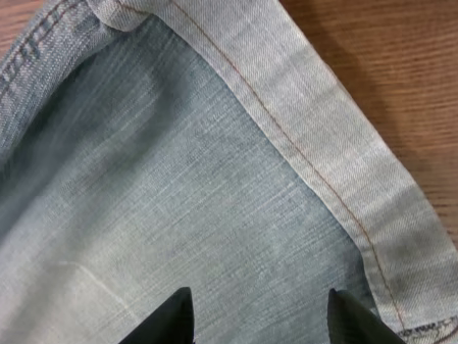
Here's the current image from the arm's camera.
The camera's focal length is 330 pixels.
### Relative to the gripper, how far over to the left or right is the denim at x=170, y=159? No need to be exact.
Left: 5 centimeters.

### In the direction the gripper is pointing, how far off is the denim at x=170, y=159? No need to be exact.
About 7 centimeters.

